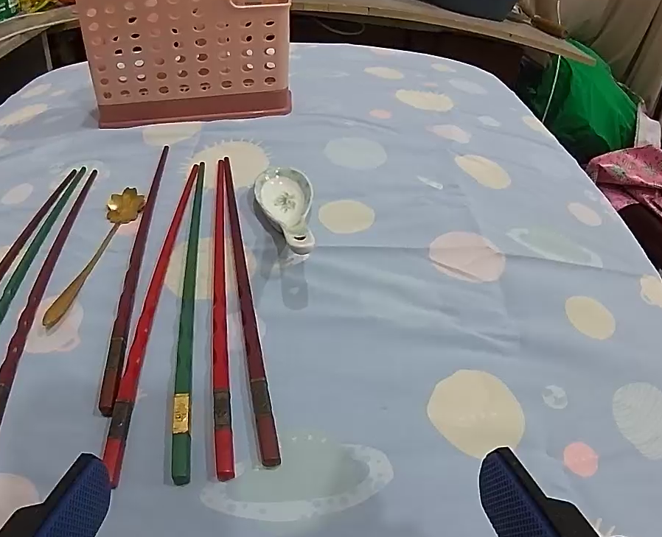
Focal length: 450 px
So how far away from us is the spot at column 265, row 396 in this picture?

7.5 in

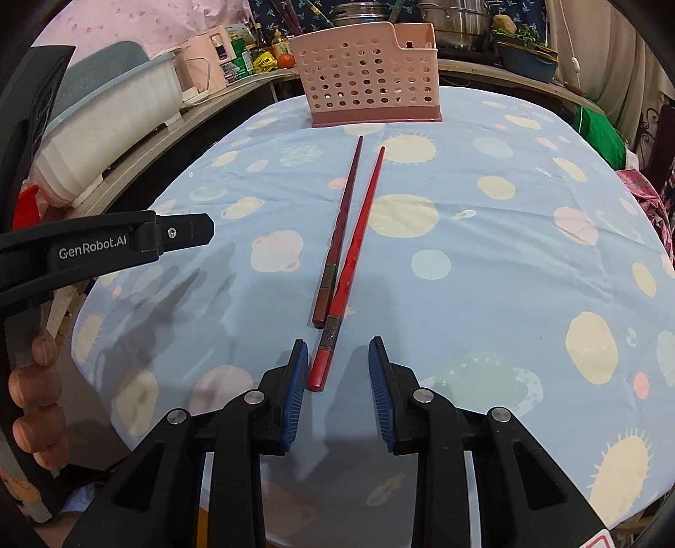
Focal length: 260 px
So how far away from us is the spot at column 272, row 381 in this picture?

3.5 in

